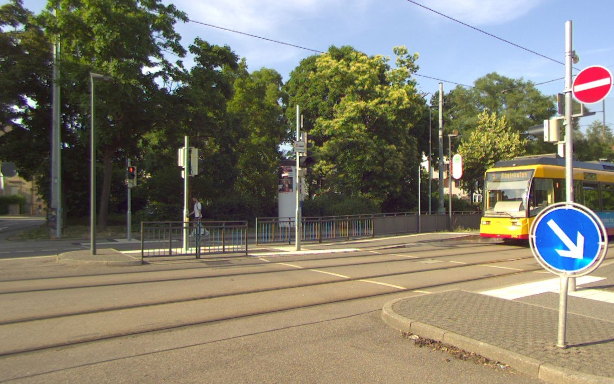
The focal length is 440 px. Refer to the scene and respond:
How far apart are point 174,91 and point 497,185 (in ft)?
48.0

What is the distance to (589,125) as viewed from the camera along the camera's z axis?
7360 mm

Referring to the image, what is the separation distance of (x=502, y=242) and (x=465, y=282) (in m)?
9.59

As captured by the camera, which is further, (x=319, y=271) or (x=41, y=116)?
(x=41, y=116)

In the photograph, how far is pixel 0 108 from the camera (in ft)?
74.0

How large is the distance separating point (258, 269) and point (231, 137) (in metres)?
18.3

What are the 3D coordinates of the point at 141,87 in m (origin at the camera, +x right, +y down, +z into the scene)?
(-6.75, -4.07, 17.68)

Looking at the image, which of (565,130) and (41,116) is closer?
(565,130)

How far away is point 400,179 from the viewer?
3232cm

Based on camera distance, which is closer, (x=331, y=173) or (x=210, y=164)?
(x=210, y=164)

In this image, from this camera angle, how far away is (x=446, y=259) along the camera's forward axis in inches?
440

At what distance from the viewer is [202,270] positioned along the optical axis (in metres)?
9.13

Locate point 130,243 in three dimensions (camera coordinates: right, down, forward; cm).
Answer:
(-620, 172, 1517)

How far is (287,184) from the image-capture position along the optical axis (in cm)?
2582

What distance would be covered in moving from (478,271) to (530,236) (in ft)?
17.1

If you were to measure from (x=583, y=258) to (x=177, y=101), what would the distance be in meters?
17.2

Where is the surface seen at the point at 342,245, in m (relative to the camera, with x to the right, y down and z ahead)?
(1.16, 1.68, 14.39)

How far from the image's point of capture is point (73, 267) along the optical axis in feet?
30.4

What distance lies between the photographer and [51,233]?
725 inches

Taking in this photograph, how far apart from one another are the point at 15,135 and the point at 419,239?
71.0ft

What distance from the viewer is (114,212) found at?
100ft

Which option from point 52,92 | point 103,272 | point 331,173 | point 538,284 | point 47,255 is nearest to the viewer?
point 538,284

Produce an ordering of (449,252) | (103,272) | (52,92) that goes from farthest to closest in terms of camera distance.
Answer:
1. (52,92)
2. (449,252)
3. (103,272)
